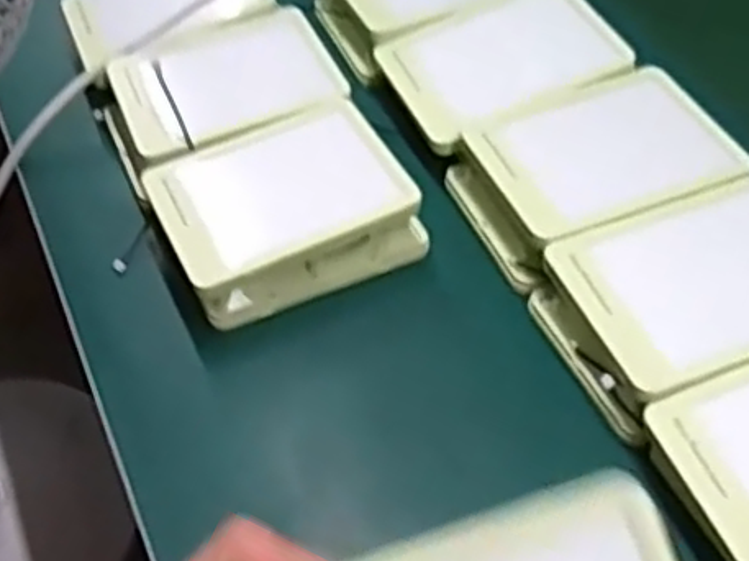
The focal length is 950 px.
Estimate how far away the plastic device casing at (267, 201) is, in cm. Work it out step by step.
Opposite edges: (174, 255), (404, 170)
Real span ≈ 14.3 cm
Apparent span = √((404 − 174)² + (255 − 170)²) = 245 px
Depth = focal length × real span / apparent span = 950 × 14.3 / 245 = 55.4 cm
